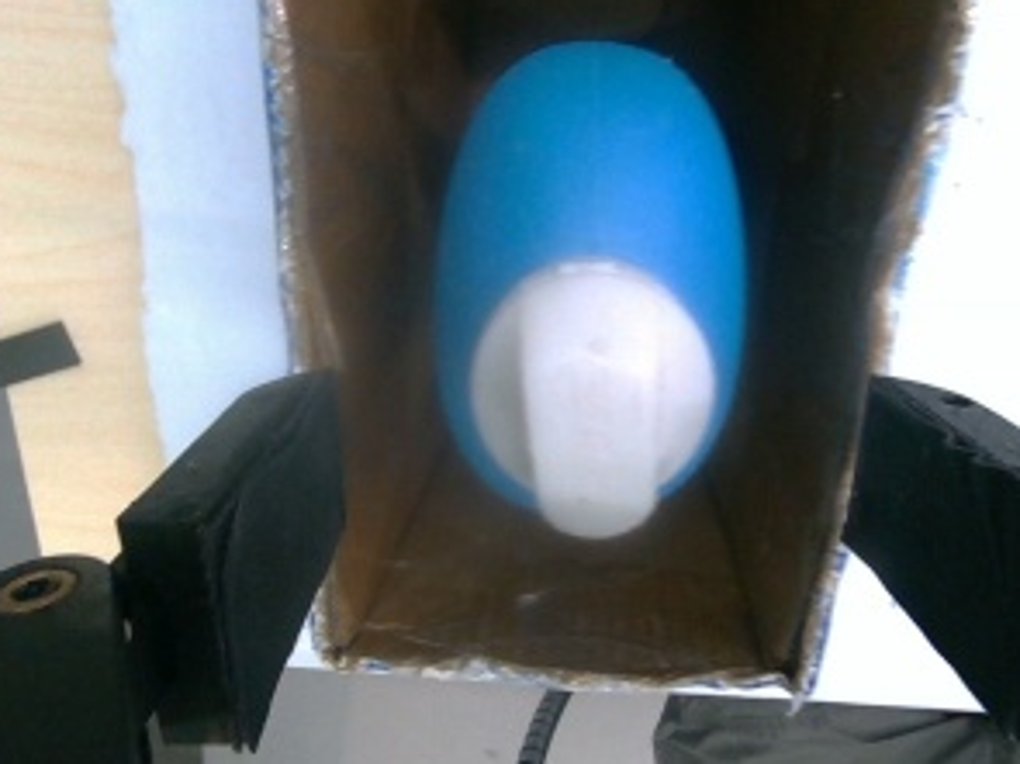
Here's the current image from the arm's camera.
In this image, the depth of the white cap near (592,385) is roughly 9.3 centimetres.
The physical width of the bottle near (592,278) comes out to 4.9 centimetres.
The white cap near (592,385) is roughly 3.2 centimetres across.
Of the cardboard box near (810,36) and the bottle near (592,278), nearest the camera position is the bottle.
